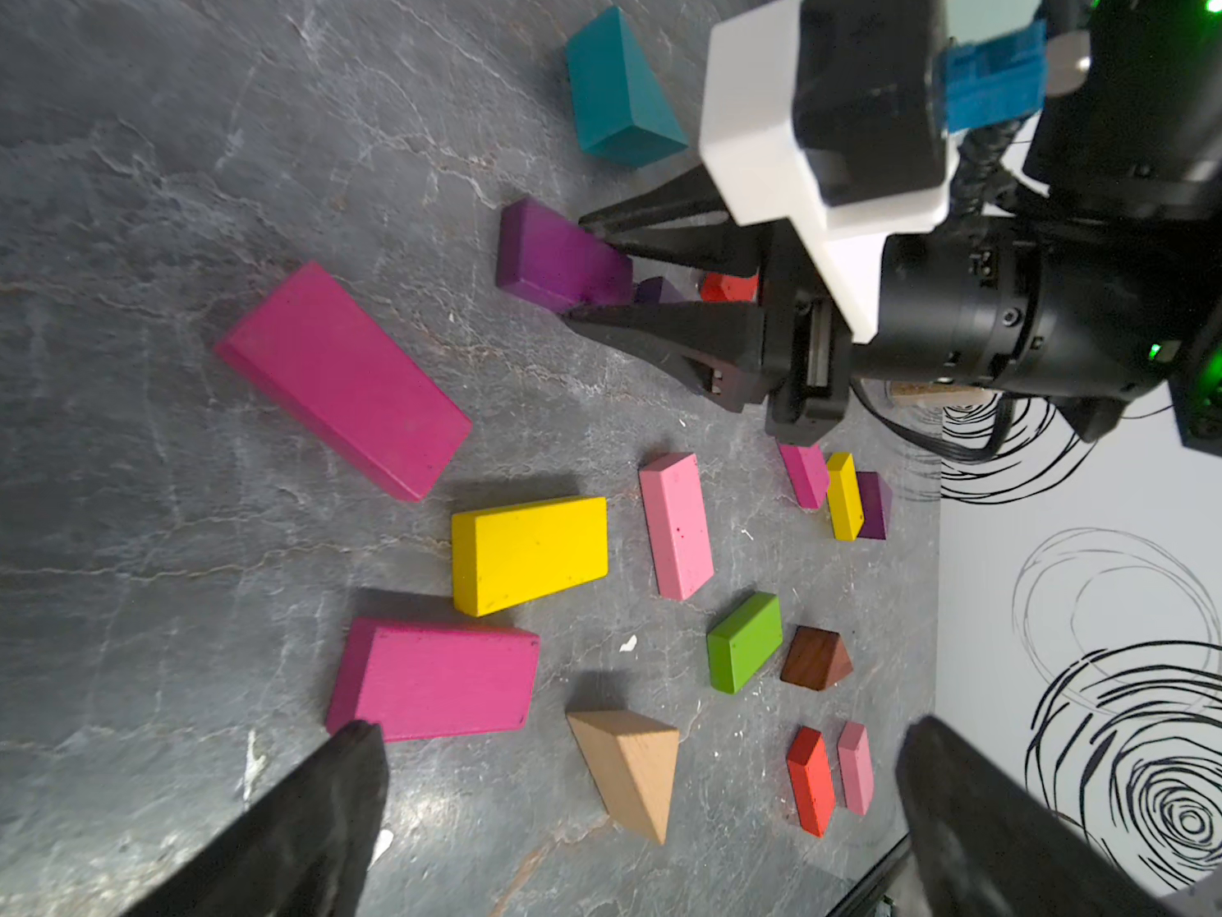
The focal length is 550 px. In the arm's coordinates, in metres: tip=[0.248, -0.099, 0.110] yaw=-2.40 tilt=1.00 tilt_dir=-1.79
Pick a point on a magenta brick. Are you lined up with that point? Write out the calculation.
Magenta brick: at (307, 347)
Spot straight below the gripper: (383, 637)
Offset right in the picture ≈ -0.020 m
Offset up in the picture ≈ 0.071 m
Picture right, in the arm's axes = (cos(yaw), sin(yaw)) = (cos(-2.40), sin(-2.40)) = (-0.737, -0.675)
Picture up, in the arm's axes = (-sin(yaw), cos(yaw)) = (0.675, -0.737)
Move = offset right * picture right + offset up * picture up = -0.020 * (-0.737, -0.675) + 0.071 * (0.675, -0.737) = (0.063, -0.039) m
Goal = tip + move = (0.248, -0.099) + (0.063, -0.039) = (0.311, -0.138) m
Length of the move = sqrt(0.063^2 + (-0.039)^2) = 0.074 m
Lined up (within 0.02 m)? 0.074 >= 0.02, so no
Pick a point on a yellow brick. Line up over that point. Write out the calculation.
Yellow brick: at (526, 552)
Spot straight below the gripper: (383, 637)
Offset right in the picture ≈ 0.048 m
Offset up in the picture ≈ 0.016 m
Picture right, in the arm's axes = (cos(yaw), sin(yaw)) = (cos(-2.40), sin(-2.40)) = (-0.737, -0.675)
Picture up, in the arm's axes = (-sin(yaw), cos(yaw)) = (0.675, -0.737)
Move = offset right * picture right + offset up * picture up = 0.048 * (-0.737, -0.675) + 0.016 * (0.675, -0.737) = (-0.025, -0.044) m
Goal = tip + move = (0.248, -0.099) + (-0.025, -0.044) = (0.223, -0.143) m
Length of the move = sqrt((-0.025)^2 + (-0.044)^2) = 0.051 m
Lined up before moving (within 0.02 m)? 0.051 >= 0.02, so no
